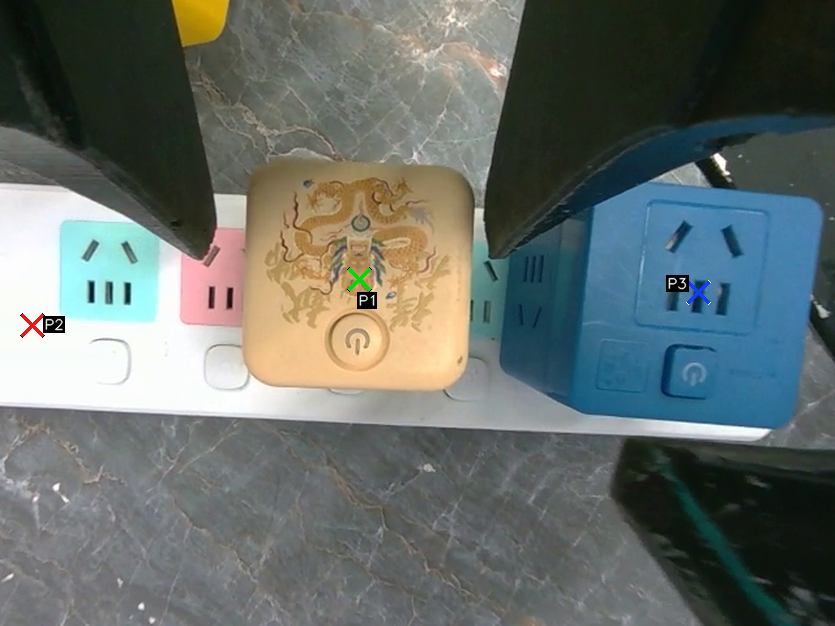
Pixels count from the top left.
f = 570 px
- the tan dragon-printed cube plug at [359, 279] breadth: 5.5 cm
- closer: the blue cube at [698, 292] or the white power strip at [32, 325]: the blue cube
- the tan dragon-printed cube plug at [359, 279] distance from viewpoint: 13.6 cm
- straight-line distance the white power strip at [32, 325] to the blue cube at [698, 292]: 20.3 cm
